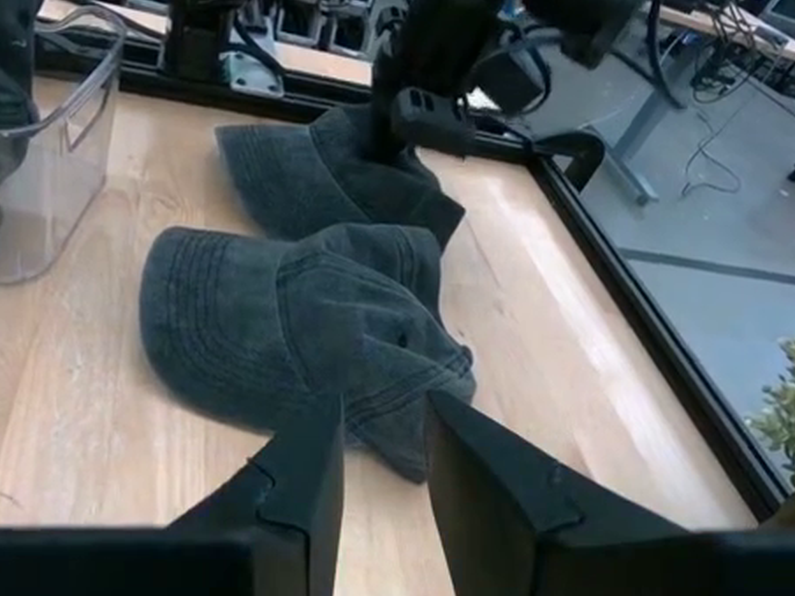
Prompt: Can you see if the brim seen at (x=296, y=201) is left of the fingertips? Answer yes or no.
Response: Yes

Prompt: Measured only along the gripper's pointing direction, how far away from the fingertips is the brim seen at (x=296, y=201)? Measure in centimetres.
Response: 32.1 cm

